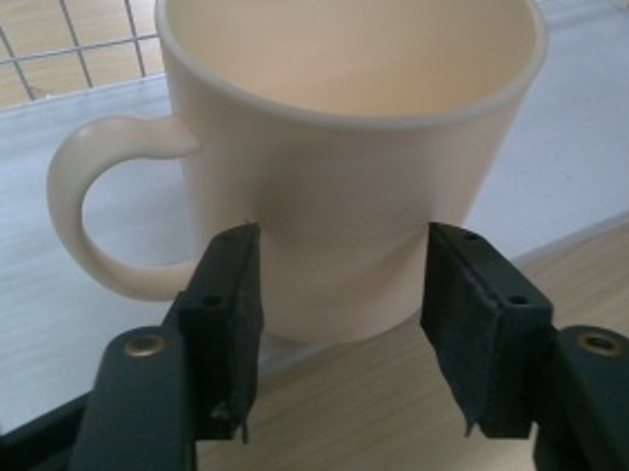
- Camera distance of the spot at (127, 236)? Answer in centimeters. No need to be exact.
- Approx. 17 cm
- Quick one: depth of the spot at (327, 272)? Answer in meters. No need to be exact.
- Approx. 0.11 m
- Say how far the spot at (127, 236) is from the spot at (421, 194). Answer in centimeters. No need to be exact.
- Approx. 12 cm
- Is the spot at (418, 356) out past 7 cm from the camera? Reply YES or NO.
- YES
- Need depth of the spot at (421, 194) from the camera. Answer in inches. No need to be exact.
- Approx. 4 in
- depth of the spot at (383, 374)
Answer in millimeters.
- Approx. 167 mm
